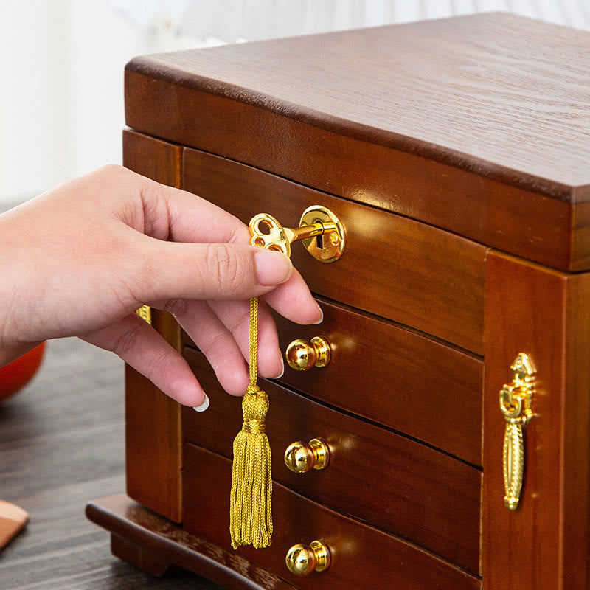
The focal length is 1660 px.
What's the depth to the gold key (metres)? Round it. Number only. Answer: 0.57
Estimate the camera's range to the gold tassel. (Unit: metres) Round it. Number only. Answer: 0.59
What depth does the camera see the brass lock plate at (metres)? Round it. Number only. Answer: 0.58
Give me the depth of the surface at (332, 457). (Unit: metres) Round it. Number only. Answer: 0.61
how far is it the gold key located at (281, 234) to the brass lock plate located at (327, 239)
(Unit: metres) Round it. Number only. Answer: 0.02
camera to the gold metal fitting located at (516, 425) distance pls
(Unit: metres) Round it. Number only. Answer: 0.53
Quick one: depth of the surface at (212, 273) (metres)? Round it. Number only. Answer: 0.56
Not the pixel distance, the real one: how far is the gold tassel located at (251, 463) from the gold metal fitting located at (516, 425) (metres)? Round it. Number only. Answer: 0.11
